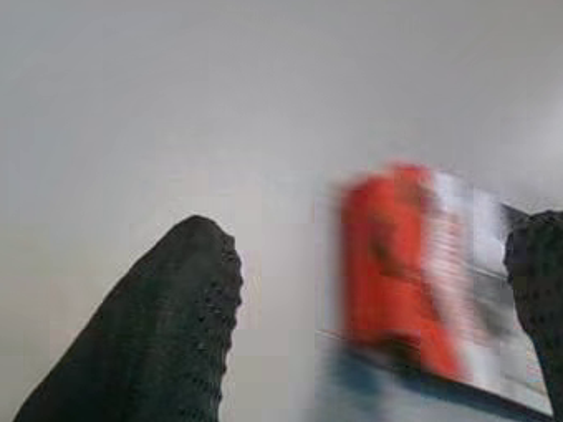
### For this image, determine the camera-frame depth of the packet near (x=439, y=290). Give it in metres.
~0.164 metres

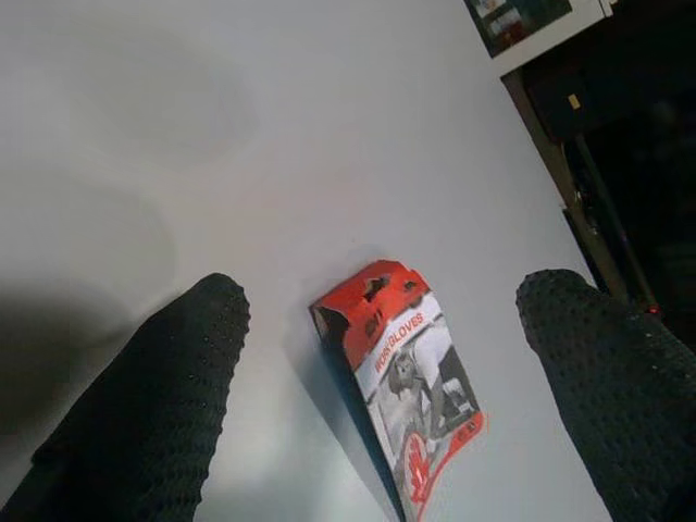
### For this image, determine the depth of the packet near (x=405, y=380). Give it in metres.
~0.179 metres

